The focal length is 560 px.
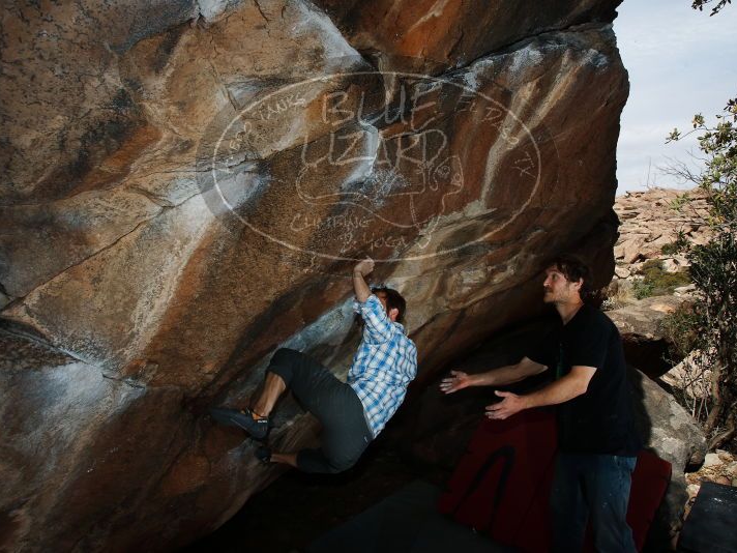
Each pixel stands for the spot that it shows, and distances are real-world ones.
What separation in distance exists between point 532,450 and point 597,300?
2.54 m

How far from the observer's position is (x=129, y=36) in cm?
215

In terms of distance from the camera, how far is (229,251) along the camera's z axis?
2.68m

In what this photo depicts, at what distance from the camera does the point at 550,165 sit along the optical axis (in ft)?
11.7

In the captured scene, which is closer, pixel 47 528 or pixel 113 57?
pixel 113 57

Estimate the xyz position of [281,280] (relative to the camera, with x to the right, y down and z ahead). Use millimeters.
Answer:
(-453, 19, 2922)

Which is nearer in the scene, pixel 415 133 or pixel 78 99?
pixel 78 99

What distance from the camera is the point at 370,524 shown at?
3.73m

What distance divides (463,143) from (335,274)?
1.01m

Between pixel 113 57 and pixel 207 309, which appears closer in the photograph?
pixel 113 57

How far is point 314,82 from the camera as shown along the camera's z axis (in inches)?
99.0

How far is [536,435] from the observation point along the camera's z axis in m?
3.59

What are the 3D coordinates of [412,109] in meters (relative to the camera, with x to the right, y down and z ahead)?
(0.22, -0.85, 2.85)

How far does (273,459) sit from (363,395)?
87 cm

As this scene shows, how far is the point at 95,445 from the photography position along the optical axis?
270cm

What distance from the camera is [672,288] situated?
37.3ft

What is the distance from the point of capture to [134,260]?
2498 millimetres

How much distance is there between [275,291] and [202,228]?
1.79 ft

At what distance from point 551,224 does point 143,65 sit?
2.93 metres

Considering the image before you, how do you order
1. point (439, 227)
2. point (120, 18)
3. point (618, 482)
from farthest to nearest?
point (439, 227)
point (618, 482)
point (120, 18)

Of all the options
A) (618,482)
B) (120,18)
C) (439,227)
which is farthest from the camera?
(439,227)

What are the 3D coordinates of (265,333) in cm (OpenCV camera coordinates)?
(-56, 32, 310)

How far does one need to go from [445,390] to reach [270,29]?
7.03ft
